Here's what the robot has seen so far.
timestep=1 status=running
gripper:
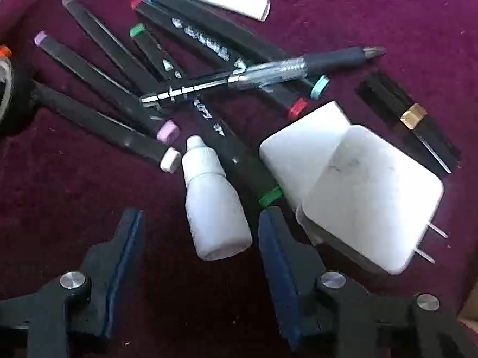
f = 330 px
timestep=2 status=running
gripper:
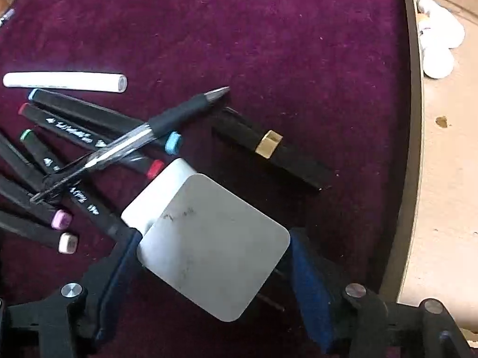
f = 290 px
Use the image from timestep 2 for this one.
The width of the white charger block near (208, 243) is four centimetres.
